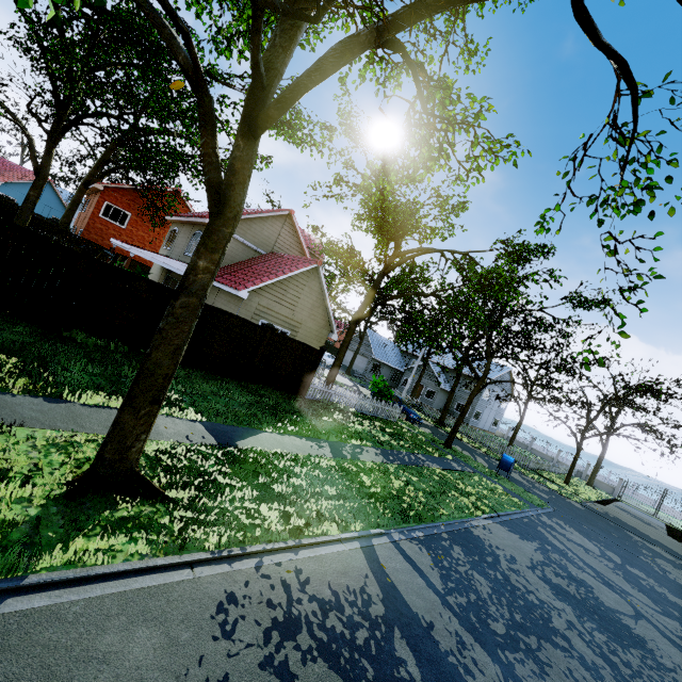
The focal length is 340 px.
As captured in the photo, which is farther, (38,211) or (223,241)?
(38,211)

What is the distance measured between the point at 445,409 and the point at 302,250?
19.8 m

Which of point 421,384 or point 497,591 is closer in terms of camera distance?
point 497,591

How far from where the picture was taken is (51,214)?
152 ft

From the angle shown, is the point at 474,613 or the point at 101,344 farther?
the point at 101,344

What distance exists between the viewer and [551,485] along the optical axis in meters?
25.6

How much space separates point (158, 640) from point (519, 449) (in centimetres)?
4930

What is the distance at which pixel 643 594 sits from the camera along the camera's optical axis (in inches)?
414

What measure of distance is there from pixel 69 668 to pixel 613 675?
795cm

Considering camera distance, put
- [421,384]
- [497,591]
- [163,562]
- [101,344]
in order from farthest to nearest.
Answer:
[421,384]
[101,344]
[497,591]
[163,562]

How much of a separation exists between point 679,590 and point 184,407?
18.7 m

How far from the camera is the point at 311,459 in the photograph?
29.4 ft

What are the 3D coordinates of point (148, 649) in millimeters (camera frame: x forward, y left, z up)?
(3037, 1713, -2748)

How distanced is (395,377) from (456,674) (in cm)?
4716

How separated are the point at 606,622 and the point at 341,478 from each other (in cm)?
653

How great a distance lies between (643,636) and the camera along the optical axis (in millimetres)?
7629

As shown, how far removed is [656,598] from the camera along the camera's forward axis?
10.7m

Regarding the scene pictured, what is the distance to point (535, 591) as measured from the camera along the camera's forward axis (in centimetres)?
746

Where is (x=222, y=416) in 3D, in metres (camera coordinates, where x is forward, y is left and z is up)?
(8.93, 3.11, -1.97)

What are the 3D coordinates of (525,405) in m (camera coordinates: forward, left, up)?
(34.03, -18.45, -6.43)

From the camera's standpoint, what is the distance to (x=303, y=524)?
19.3 feet

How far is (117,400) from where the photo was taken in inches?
278

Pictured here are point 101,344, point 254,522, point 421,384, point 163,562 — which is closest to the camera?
point 163,562
